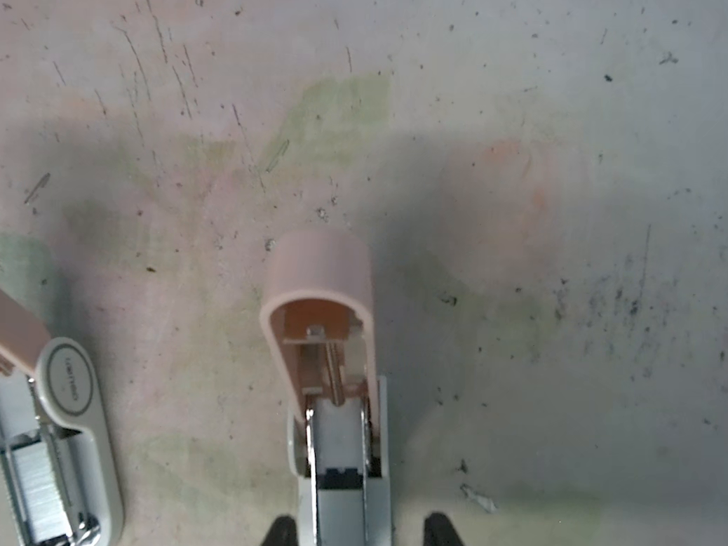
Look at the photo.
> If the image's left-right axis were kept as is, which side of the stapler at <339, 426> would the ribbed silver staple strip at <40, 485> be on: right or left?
left
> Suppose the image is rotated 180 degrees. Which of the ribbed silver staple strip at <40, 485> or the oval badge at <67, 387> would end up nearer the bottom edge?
the oval badge
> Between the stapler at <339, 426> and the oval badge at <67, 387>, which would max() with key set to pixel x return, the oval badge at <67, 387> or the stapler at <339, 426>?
the stapler
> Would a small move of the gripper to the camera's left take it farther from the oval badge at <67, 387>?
no
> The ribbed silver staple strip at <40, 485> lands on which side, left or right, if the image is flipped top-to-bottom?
left
